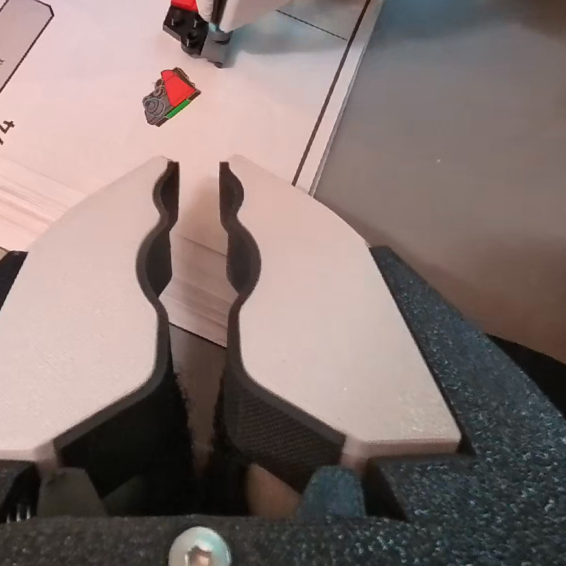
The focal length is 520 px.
**Is it the case that the surface at 339,362 is closer to the camera than the surface at 329,137?**
Yes.

**Please tell me whether the open instruction booklet @ 63,48 or the surface at 262,306 is farther from the camera.**
The open instruction booklet @ 63,48.

**In terms of distance to the camera, which is greater: the surface at 11,63 or the surface at 88,254?**
The surface at 11,63.

**From the camera, how far is the surface at 37,3? I need it in mm. Spell it out.**
One hundred fifty-eight millimetres.

**What's the camera's distance to the surface at 23,76? I need it in mm. Spell it out.**
One hundred fifty-four millimetres.

**What is the distance between the surface at 88,254 and the open instruction booklet @ 63,48, measured point to point? I need it in mm. Spell it out.**
One hundred nine millimetres.

